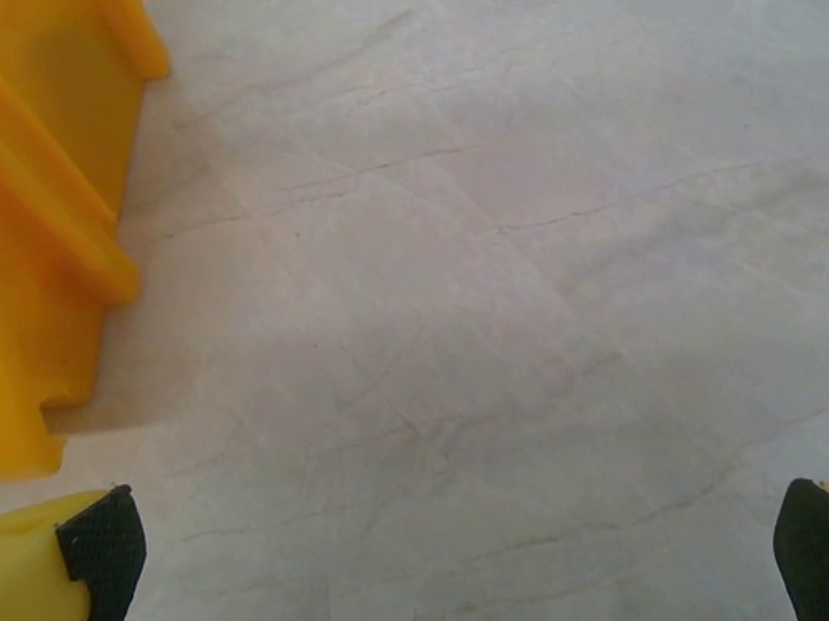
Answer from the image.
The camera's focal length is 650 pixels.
Operator: Gripper aimed at the orange-yellow bin seen at (48, 48), within 51mm? Return a boolean.
Robot: false
